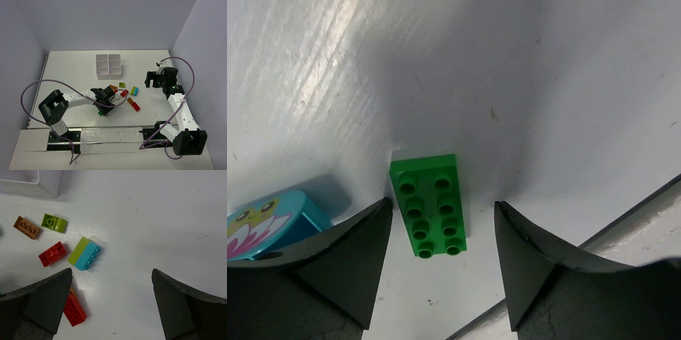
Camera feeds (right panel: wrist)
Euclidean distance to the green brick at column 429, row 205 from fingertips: 1.1 cm
